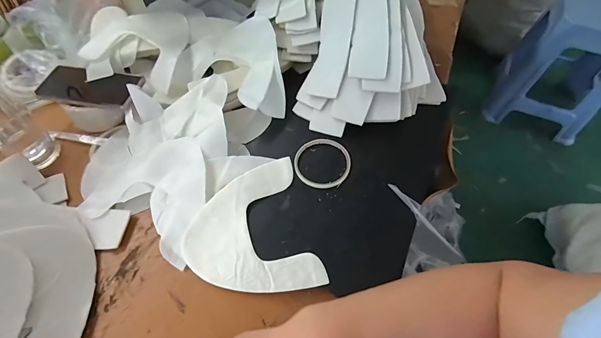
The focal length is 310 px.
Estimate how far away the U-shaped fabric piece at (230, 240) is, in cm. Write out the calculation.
Opposite edges: (259, 165), (299, 290)
True span ~ 17.8 cm
Span in pixels = sqrt((299 - 259)**2 + (290 - 165)**2) = 131 px
Depth = focal length * true span / span in pixels = 310 * 17.8 / 131 = 42.1 cm
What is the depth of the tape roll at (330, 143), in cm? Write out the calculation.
Opposite edges: (293, 163), (351, 164)
True span ~ 8.9 cm
Span in pixels = sqrt((351 - 293)**2 + (164 - 163)**2) = 58 px
Depth = focal length * true span / span in pixels = 310 * 8.9 / 58 = 47.6 cm
